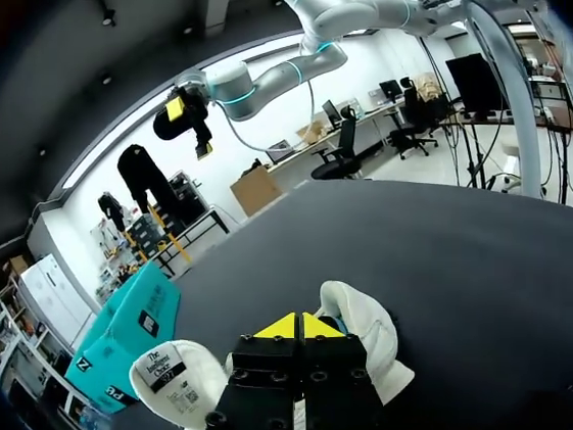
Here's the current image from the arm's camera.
> How long would a straight line from the spot at pixel [368, 282] to the spot at pixel [330, 228] be in cm?
21.4 centimetres
> How long would a straight line from the spot at pixel [282, 100] to the spot at pixel [450, 316] be in cm?
356.6 centimetres
> How long would a straight line from the spot at pixel [412, 212] to the spot at pixel [279, 84] be in cm?
50.2 centimetres
> Which lies at a shorter distance from the camera: the spot at pixel [282, 100] or the spot at pixel [412, 212]?
the spot at pixel [412, 212]
> i need the depth for the spot at pixel [450, 316]
Answer in cm.
15.9 centimetres
> Find the depth of the spot at pixel [439, 96]. Answer in cm.
234.0 centimetres
> What is the distance between the camera and the spot at pixel [279, 84] in cm?
55.5 centimetres
> Looking at this photo, what's the depth of the spot at pixel [368, 282] in cm?
27.8 centimetres
